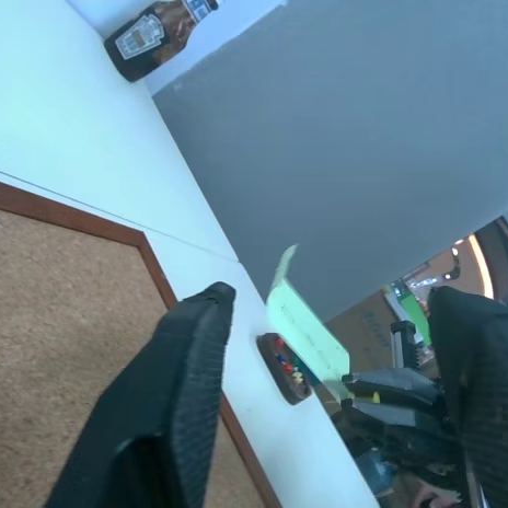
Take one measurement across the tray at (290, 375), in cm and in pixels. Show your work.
Physical span ≈ 8.9 cm
Edge pixels: (268, 333), (302, 399)
Span in the image = √((302 − 268)² + (399 − 333)²) = 74 px
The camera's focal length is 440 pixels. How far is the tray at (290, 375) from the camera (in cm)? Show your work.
Distance = focal length × physical span / span in the image = 440 × 8.9 / 74 = 52.9 cm
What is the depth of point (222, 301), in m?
0.098
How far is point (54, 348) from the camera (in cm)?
19.0
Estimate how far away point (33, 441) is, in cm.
15.7
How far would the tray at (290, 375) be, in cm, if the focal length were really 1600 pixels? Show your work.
Distance = focal length × physical span / span in the image = 1600 × 8.9 / 74 = 192.4 cm
